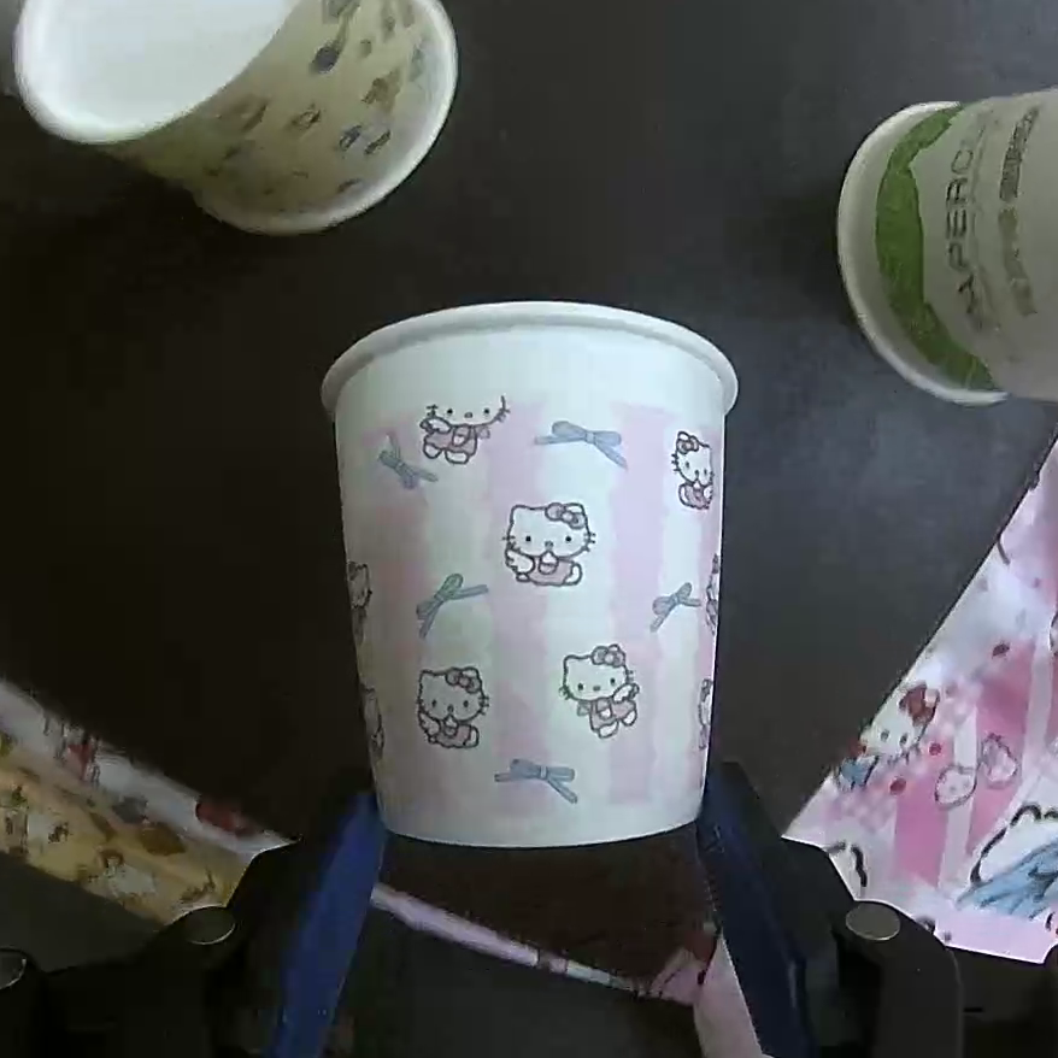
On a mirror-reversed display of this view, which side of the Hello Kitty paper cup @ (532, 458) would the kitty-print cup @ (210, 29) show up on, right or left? right
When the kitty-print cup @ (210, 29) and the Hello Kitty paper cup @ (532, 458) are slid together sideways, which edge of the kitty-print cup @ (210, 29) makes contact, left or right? right
